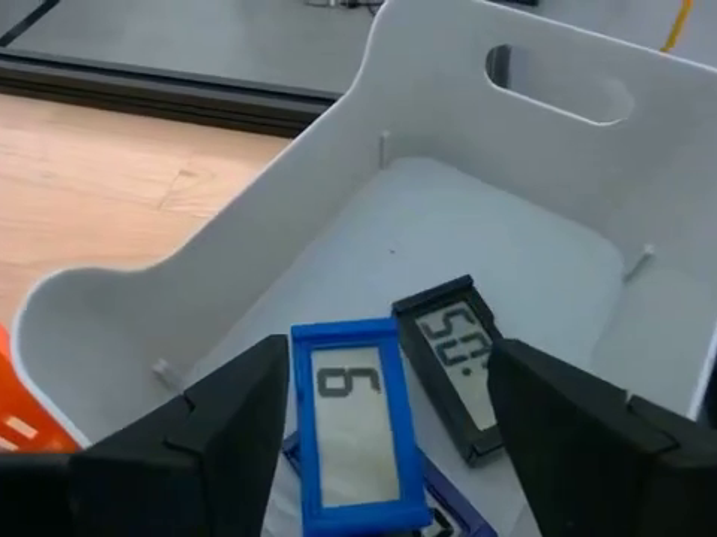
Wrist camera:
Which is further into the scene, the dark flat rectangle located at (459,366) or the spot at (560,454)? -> the dark flat rectangle located at (459,366)
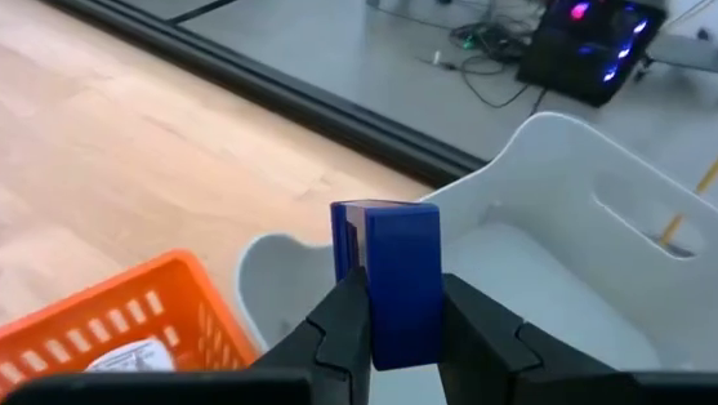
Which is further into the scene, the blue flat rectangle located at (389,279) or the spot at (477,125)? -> the spot at (477,125)
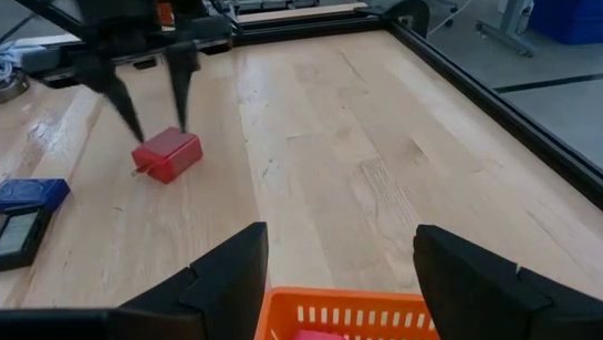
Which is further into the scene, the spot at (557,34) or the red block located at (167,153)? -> the spot at (557,34)
